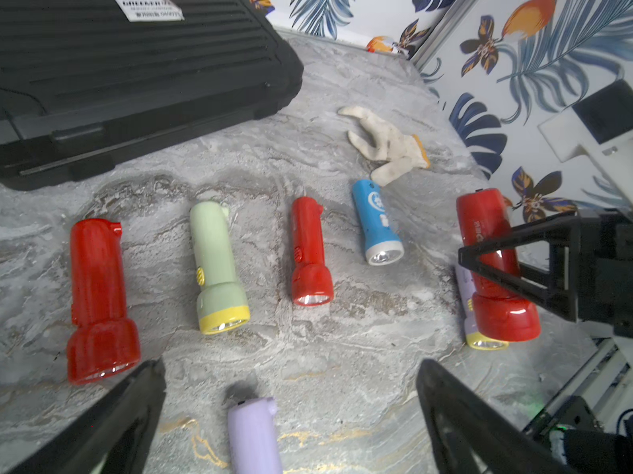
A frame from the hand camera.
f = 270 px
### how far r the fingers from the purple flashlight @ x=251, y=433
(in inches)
6.2 in

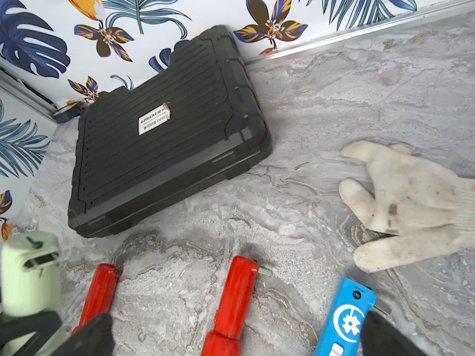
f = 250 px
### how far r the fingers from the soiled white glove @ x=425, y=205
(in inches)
11.2 in

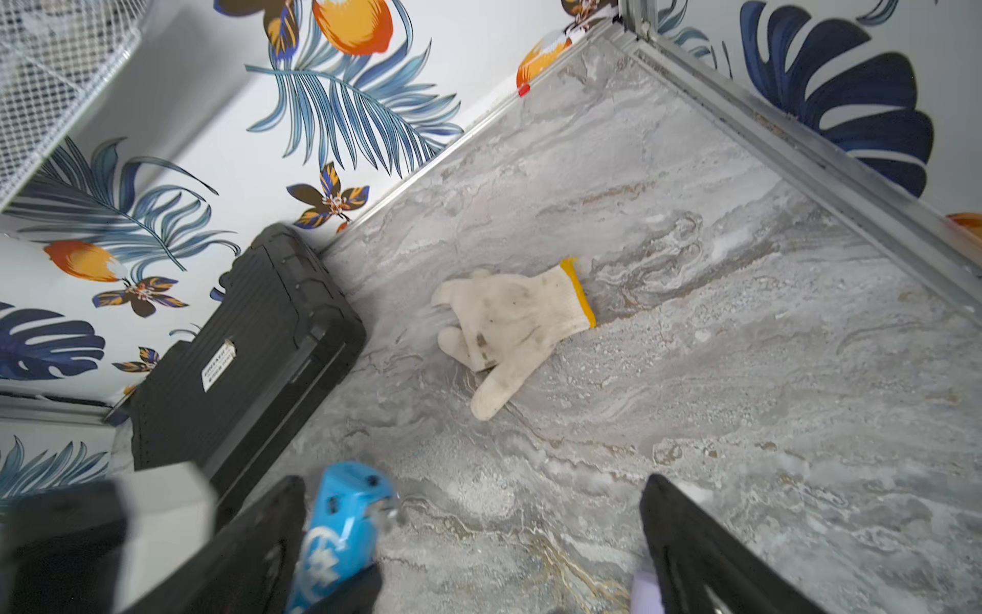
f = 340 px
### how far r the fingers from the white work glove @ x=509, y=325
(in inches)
10.3 in

